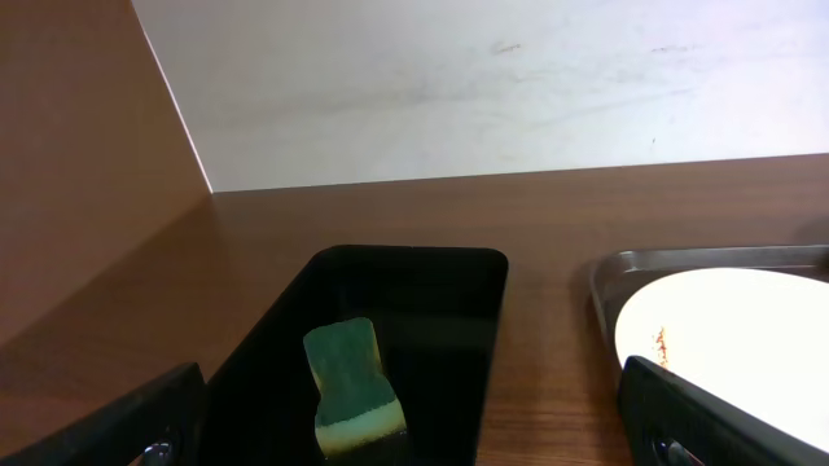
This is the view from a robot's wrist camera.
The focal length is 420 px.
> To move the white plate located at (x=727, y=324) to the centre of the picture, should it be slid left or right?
Left
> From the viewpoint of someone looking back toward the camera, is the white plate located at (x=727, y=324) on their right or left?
Left
